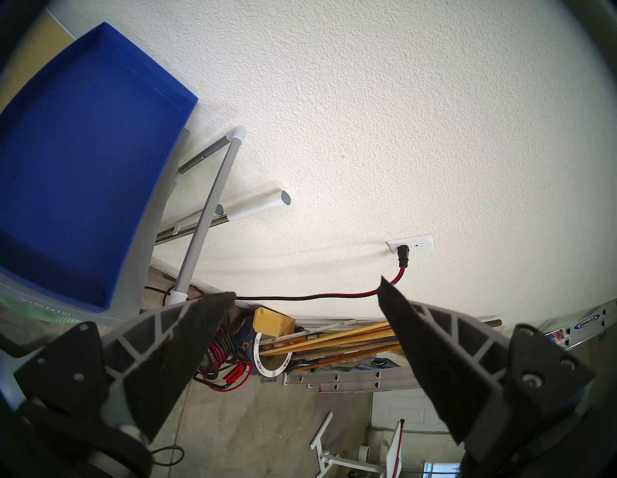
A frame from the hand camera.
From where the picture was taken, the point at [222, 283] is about 109.0 centimeters away.
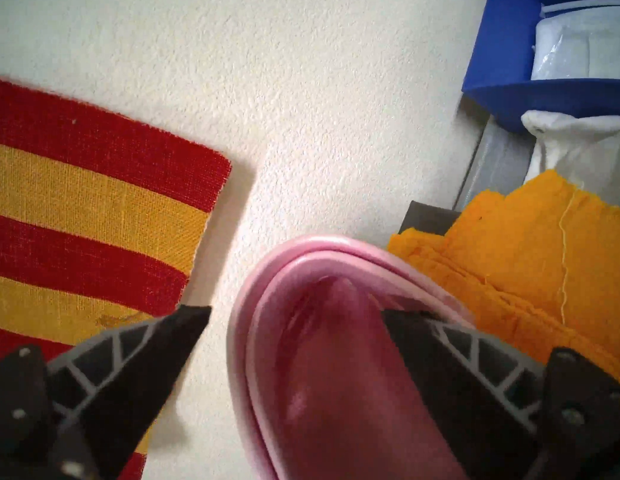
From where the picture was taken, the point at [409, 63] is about 26.6 centimeters away.
